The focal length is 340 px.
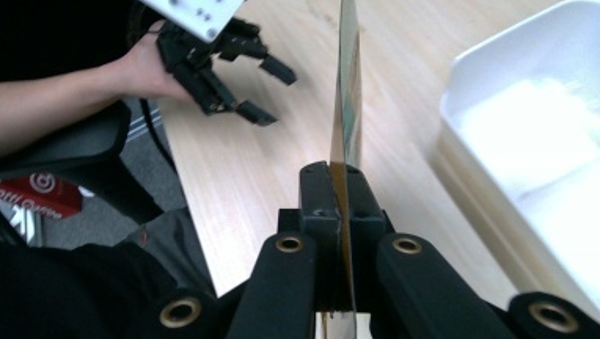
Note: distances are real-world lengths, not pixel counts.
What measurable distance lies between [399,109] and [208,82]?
207 mm

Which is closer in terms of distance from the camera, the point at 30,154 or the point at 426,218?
the point at 426,218

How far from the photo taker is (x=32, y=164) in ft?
1.309

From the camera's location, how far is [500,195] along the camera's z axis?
0.929ft

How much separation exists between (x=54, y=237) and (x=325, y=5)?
4.165 feet

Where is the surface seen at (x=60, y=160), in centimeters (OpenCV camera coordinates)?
(-28.5, -1.0, 39.8)

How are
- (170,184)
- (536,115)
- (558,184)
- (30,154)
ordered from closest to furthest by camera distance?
(558,184) < (536,115) < (30,154) < (170,184)

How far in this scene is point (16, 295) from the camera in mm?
328

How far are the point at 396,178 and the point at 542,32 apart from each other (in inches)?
7.06

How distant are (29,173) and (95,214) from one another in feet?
2.954

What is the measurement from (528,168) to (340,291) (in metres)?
0.317

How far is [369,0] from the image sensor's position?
0.453 metres

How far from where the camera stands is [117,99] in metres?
0.387

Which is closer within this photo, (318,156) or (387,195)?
(387,195)

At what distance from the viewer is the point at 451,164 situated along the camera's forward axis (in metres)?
0.342

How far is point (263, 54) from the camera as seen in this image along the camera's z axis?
0.361m

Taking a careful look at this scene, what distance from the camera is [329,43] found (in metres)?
0.440

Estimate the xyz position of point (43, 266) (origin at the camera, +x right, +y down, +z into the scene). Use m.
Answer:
(-0.286, 0.107, 0.373)

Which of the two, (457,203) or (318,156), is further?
(318,156)

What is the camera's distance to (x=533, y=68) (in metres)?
0.341

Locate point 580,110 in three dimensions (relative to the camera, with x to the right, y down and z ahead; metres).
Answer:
(0.267, -0.056, 0.327)

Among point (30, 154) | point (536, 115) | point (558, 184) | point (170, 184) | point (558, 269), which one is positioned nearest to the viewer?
point (558, 269)

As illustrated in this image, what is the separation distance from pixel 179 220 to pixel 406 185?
1.045ft
